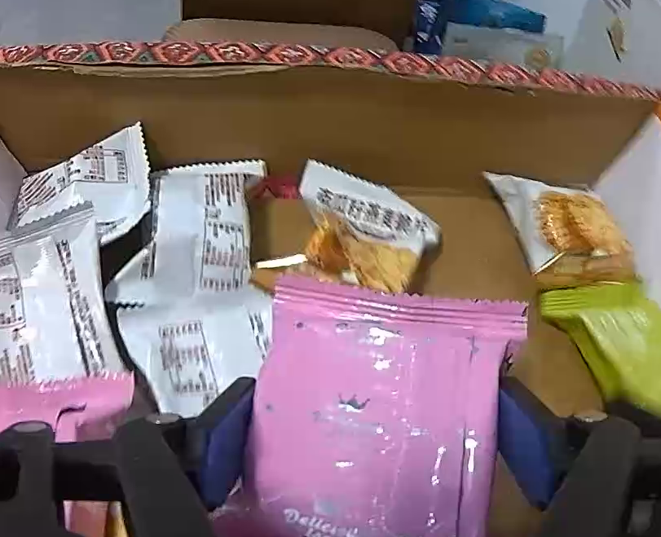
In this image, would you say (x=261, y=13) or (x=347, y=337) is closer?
(x=347, y=337)

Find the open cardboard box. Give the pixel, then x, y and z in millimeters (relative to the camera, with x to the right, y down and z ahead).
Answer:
[304,115], at (-12, -65, 253)

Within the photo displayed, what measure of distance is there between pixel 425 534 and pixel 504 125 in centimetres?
19.6

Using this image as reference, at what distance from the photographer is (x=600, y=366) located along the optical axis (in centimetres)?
21.8

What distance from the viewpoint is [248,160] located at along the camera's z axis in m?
0.267

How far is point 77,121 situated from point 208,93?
0.060m

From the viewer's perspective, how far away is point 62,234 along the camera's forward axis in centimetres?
21.1

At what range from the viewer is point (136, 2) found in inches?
72.48

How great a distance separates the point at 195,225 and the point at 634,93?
209 mm

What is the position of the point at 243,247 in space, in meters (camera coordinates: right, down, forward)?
(-0.033, -0.008, 0.230)

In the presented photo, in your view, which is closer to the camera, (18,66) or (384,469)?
(384,469)

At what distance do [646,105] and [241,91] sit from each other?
0.188 metres

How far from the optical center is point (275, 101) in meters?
0.246

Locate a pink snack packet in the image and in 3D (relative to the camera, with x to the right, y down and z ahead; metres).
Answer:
(385, 416), at (0.012, 0.034, 0.136)

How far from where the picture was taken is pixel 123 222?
21.8 centimetres

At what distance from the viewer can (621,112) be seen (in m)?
0.259

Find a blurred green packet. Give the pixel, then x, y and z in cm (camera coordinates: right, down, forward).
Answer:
[630, 343], at (11.9, 3.1, 22.2)

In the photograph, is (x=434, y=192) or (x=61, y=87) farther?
(x=434, y=192)

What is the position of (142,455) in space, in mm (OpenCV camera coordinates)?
(-30, 30, 90)

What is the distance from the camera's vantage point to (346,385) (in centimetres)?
14.3
